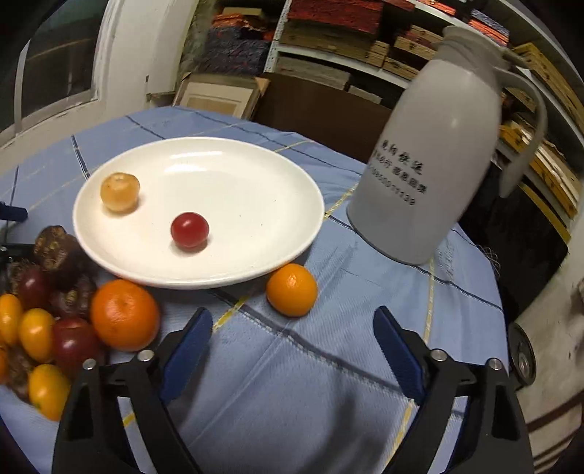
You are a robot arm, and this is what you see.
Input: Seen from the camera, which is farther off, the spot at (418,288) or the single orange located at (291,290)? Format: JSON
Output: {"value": "spot at (418,288)"}
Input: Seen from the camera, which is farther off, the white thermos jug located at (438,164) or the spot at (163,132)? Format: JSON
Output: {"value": "spot at (163,132)"}
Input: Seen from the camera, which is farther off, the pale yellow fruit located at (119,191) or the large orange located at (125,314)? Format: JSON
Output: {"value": "pale yellow fruit"}
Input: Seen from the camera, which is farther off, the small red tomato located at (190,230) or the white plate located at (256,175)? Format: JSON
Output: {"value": "white plate"}
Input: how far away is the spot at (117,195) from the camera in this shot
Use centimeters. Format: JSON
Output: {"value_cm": 15.5}
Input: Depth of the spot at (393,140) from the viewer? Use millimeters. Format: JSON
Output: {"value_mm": 202}
